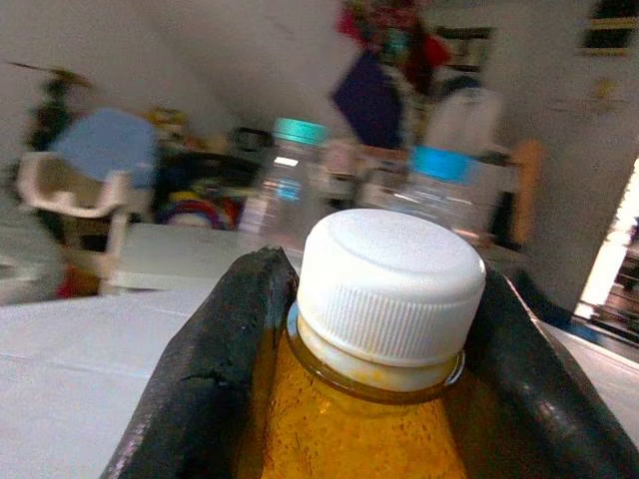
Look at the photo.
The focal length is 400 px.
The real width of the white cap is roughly 3 cm.
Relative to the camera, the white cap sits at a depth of 6 cm.
